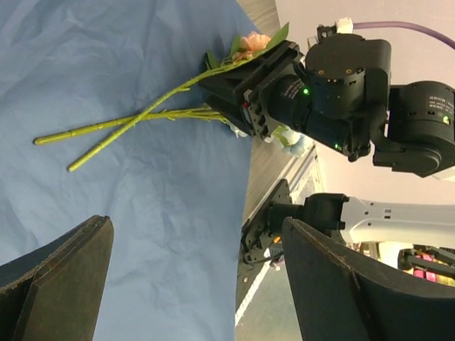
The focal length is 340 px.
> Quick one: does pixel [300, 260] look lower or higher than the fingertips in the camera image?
lower
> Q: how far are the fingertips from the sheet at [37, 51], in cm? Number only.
24.3
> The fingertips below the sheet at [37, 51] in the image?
yes
